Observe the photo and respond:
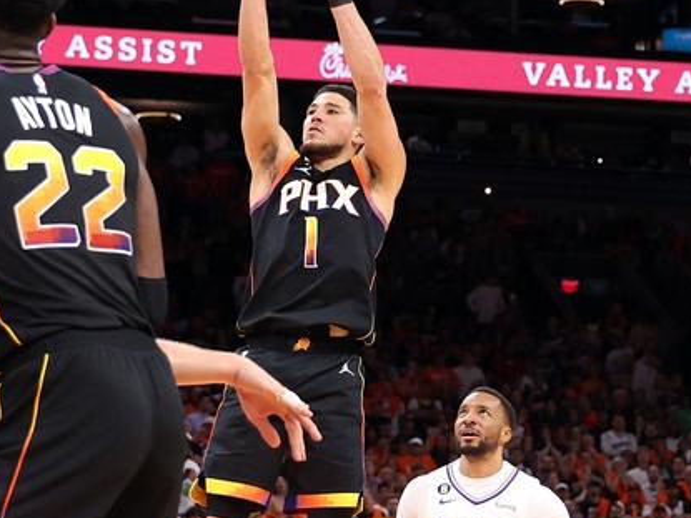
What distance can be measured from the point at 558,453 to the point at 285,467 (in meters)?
19.5

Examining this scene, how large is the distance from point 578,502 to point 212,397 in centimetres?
526

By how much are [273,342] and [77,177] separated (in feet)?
13.0

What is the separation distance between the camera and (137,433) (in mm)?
5320

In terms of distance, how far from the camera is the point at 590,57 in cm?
3584

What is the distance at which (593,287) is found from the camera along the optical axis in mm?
36773

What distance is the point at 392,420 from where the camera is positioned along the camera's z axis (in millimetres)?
28175

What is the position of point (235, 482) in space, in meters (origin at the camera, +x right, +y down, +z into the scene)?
(-0.45, 0.92, 9.19)

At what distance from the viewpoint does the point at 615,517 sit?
25.1 metres

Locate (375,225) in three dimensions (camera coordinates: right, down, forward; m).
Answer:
(0.12, -0.14, 9.49)

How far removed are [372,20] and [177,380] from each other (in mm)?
31344

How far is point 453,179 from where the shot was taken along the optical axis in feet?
123

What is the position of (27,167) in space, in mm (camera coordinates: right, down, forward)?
(-770, -222, 5399)

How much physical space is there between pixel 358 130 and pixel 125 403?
442 cm

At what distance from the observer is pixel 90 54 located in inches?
1301

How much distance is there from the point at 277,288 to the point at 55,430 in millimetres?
4194

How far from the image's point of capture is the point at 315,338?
9.35 m

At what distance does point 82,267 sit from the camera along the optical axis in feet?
17.8
